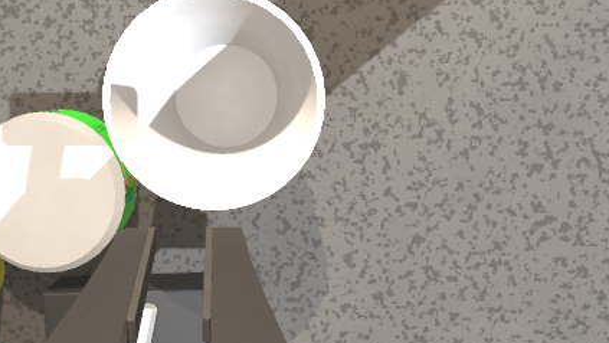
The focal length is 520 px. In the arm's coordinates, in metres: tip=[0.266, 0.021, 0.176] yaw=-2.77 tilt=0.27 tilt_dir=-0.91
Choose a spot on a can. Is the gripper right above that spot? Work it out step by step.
Can: at (49, 190)
Where the gripper would land: (224, 154)
Gap right in the picture ≈ -0.090 m
Gap up in the picture ≈ -0.016 m
Picture right, in the arm's axes = (cos(yaw), sin(yaw)) = (cos(-2.77), sin(-2.77)) = (-0.932, -0.363)
Picture up, in the arm's axes = (-sin(yaw), cos(yaw)) = (0.363, -0.932)
Move = gap right × picture right + gap up × picture up = -0.090 × (-0.932, -0.363) + (-0.016) × (0.363, -0.932) = (0.078, 0.048) m
New position = tip + move = (0.266, 0.021) + (0.078, 0.048) = (0.344, 0.069) m
Length of the move = √(0.078² + 0.048²) = 0.092 m
Lined up (within 0.02 m)? 0.092 ≥ 0.02, so no
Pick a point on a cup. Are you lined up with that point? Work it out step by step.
Cup: at (213, 98)
Where the gripper would land: (224, 154)
Gap right in the picture ≈ -0.008 m
Gap up in the picture ≈ 0.030 m
Picture right, in the arm's axes = (cos(yaw), sin(yaw)) = (cos(-2.77), sin(-2.77)) = (-0.932, -0.363)
Picture up, in the arm's axes = (-sin(yaw), cos(yaw)) = (0.363, -0.932)
Move = gap right × picture right + gap up × picture up = -0.008 × (-0.932, -0.363) + 0.030 × (0.363, -0.932) = (0.018, -0.025) m
New position = tip + move = (0.266, 0.021) + (0.018, -0.025) = (0.284, -0.004) m
Length of the move = √(0.018² + (-0.025)²) = 0.031 m
Lined up (within 0.02 m)? 0.031 ≥ 0.02, so no
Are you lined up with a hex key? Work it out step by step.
Hex key: at (144, 342)
Where the gripper would land: (224, 154)
Gap right in the picture ≈ -0.042 m
Gap up in the picture ≈ -0.096 m
Picture right, in the arm's axes = (cos(yaw), sin(yaw)) = (cos(-2.77), sin(-2.77)) = (-0.932, -0.363)
Picture up, in the arm's axes = (-sin(yaw), cos(yaw)) = (0.363, -0.932)
Move = gap right × picture right + gap up × picture up = -0.042 × (-0.932, -0.363) + (-0.096) × (0.363, -0.932) = (0.004, 0.105) m
New position = tip + move = (0.266, 0.021) + (0.004, 0.105) = (0.270, 0.126) m
Length of the move = √(0.004² + 0.105²) = 0.105 m
Lined up (within 0.02 m)? 0.105 ≥ 0.02, so no
